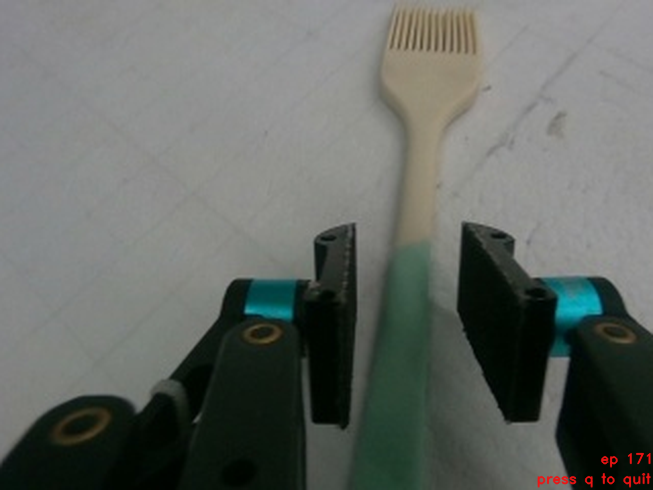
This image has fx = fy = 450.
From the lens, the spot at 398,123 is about 134 mm away.
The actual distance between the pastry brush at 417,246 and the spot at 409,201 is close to 14 mm.
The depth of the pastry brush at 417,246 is 114 mm.
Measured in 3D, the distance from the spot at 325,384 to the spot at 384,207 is 60 mm.
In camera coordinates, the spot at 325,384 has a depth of 73 mm.
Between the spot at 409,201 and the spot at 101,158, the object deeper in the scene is the spot at 101,158.
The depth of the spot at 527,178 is 123 mm.
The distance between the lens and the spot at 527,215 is 118 mm.
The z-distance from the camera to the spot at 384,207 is 121 mm.
